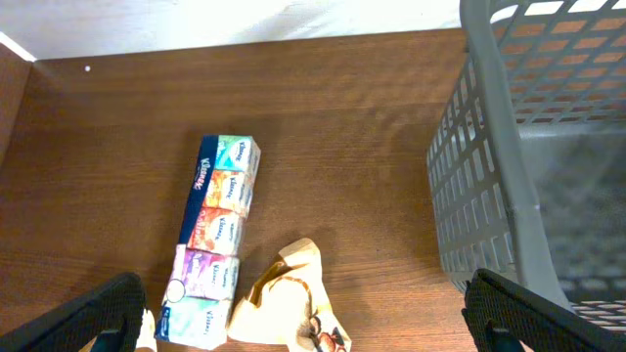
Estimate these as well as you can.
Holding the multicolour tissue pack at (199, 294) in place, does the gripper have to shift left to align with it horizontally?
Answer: Yes.
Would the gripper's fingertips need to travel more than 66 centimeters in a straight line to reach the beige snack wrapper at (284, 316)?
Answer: No.
